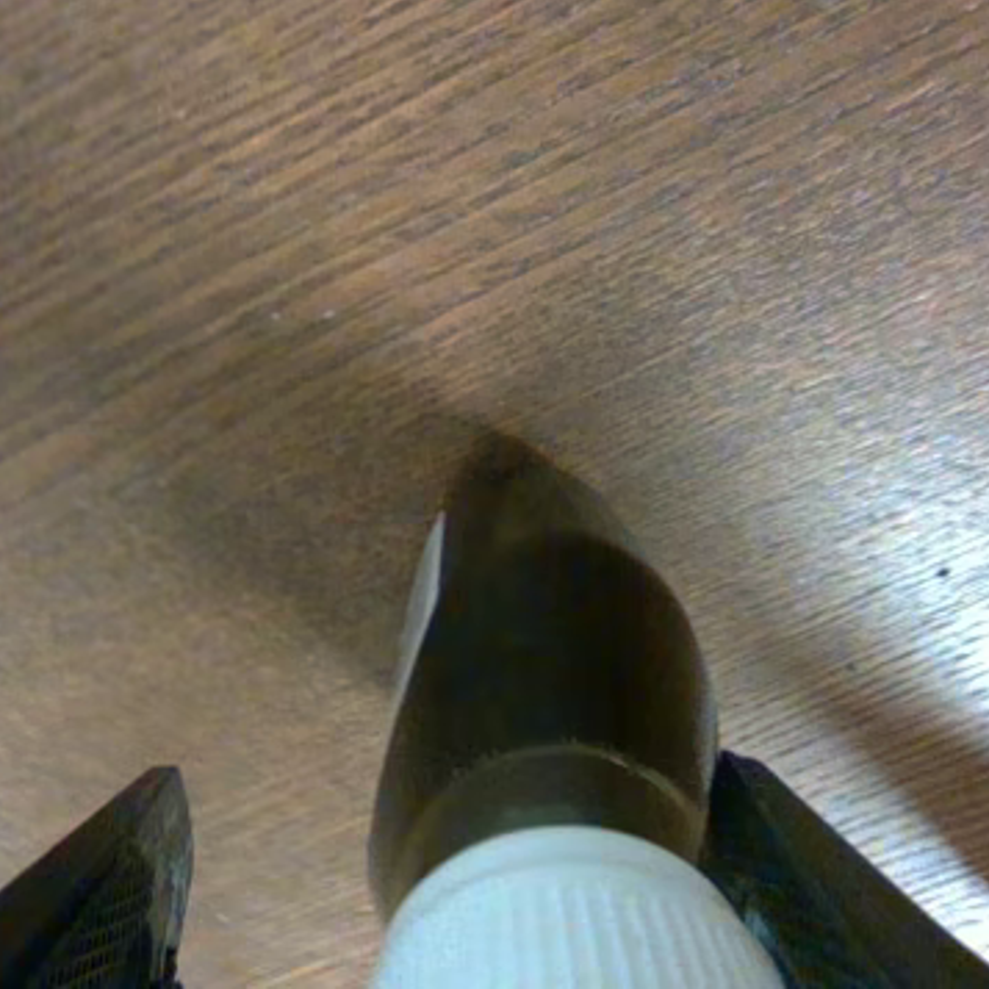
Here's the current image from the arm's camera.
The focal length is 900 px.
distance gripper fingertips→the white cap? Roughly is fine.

~32 mm

